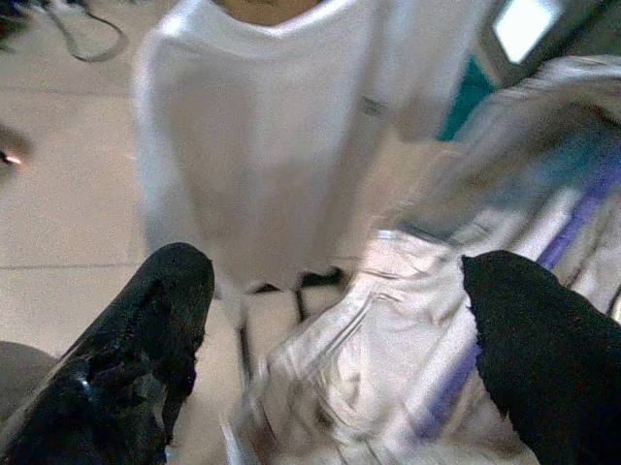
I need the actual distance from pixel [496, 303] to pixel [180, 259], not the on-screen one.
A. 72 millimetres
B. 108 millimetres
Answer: A
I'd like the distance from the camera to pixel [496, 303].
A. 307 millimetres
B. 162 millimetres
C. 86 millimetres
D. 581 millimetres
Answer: C
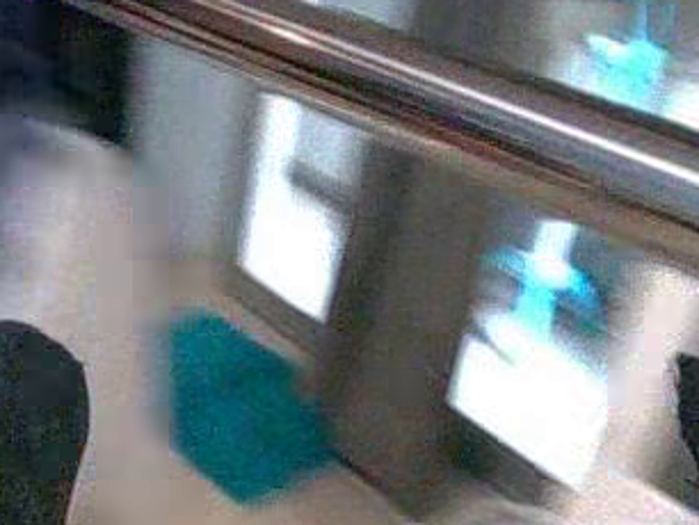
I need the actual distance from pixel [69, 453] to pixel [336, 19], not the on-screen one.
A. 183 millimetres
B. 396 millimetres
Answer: A
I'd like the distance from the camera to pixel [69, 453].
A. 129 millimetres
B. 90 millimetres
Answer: B
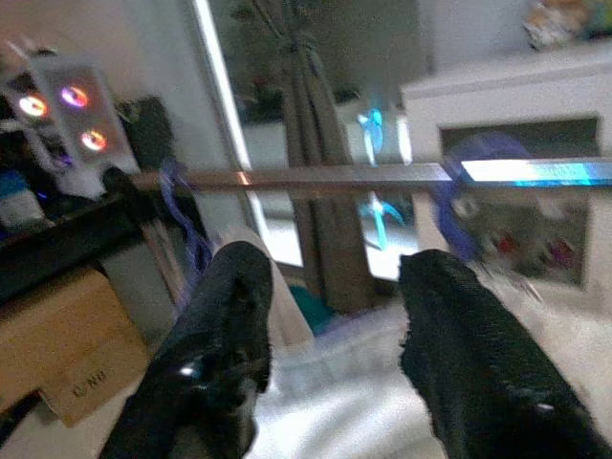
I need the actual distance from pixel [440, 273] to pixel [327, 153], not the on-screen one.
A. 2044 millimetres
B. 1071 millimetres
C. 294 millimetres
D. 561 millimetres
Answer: B
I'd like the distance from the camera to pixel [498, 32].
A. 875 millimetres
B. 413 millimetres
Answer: A
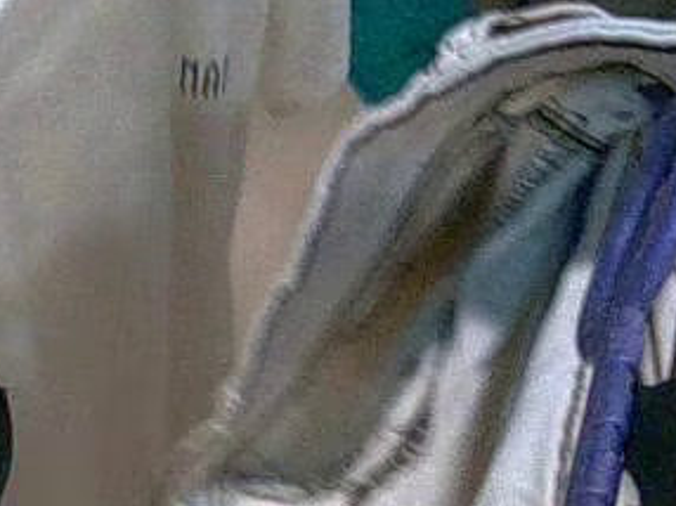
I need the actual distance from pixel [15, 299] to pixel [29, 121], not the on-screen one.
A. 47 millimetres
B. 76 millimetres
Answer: B
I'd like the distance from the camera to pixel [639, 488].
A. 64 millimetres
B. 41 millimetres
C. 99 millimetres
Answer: C
